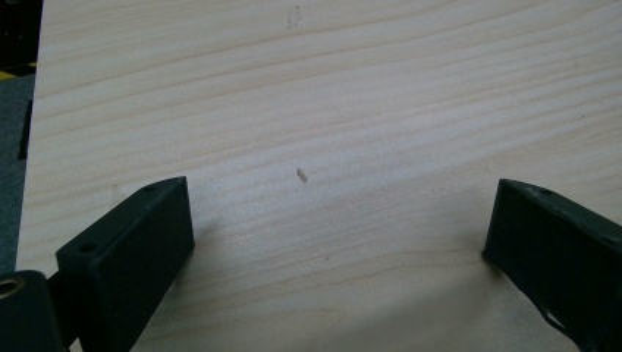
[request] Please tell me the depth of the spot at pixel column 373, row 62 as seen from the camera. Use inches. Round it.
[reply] 5 inches
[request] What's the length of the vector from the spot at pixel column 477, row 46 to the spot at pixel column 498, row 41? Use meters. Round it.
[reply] 0.01 meters
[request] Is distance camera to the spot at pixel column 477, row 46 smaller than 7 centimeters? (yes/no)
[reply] No
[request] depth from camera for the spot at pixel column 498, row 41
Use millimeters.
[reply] 138 millimeters
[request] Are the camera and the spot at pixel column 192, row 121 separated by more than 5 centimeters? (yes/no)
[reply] Yes
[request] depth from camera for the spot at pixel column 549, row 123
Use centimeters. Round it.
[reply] 12 centimeters
